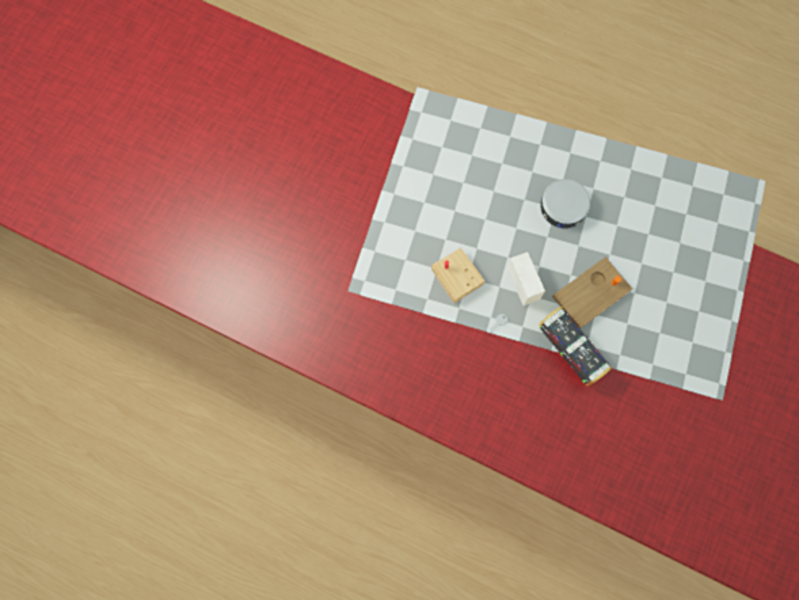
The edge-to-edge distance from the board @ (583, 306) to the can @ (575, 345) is 0.4 inches.
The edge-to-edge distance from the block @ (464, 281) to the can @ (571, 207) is 6.4 inches.
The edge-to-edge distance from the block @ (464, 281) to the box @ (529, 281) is 2.0 inches.
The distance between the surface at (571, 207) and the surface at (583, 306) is 7.0 inches.
